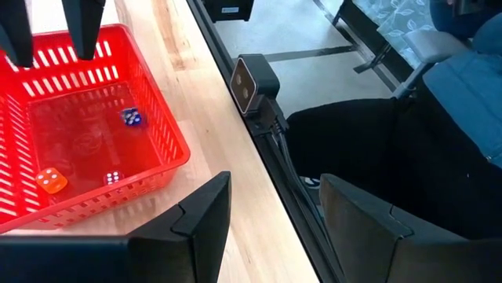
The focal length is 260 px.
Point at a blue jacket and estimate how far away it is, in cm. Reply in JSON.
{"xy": [467, 103], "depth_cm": 42.6}
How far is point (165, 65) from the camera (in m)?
0.292
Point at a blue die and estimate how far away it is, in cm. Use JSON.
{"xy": [131, 116], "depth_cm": 23.8}
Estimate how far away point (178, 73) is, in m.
0.289
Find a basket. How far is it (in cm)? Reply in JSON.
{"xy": [65, 133], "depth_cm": 22.0}
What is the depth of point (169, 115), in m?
0.187
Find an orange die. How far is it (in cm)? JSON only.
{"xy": [51, 180], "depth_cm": 18.5}
